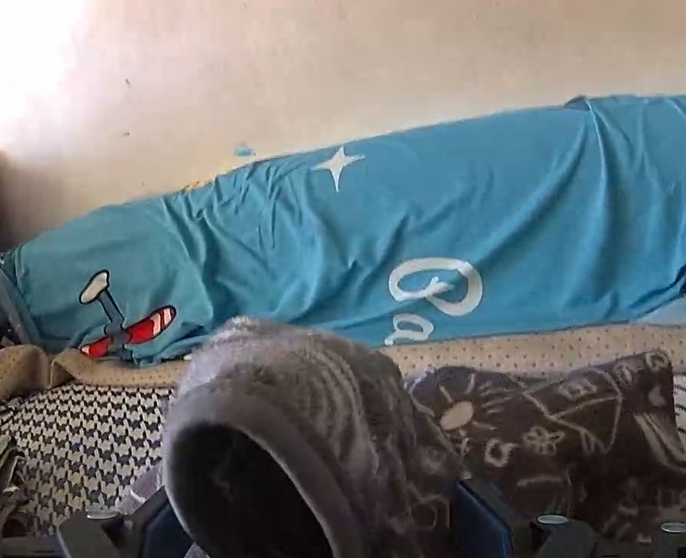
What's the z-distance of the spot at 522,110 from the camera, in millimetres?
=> From the lens, the spot at 522,110 is about 423 millimetres away.
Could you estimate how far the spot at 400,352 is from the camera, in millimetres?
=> Measured from the camera, the spot at 400,352 is 434 millimetres away.
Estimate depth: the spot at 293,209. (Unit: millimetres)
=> Along the camera's viewing axis, the spot at 293,209 is 485 millimetres out.
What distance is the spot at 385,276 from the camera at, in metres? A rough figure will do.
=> The distance from the camera to the spot at 385,276 is 0.46 metres.
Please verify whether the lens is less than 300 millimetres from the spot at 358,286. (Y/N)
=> N
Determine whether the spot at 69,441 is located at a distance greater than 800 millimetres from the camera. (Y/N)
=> N
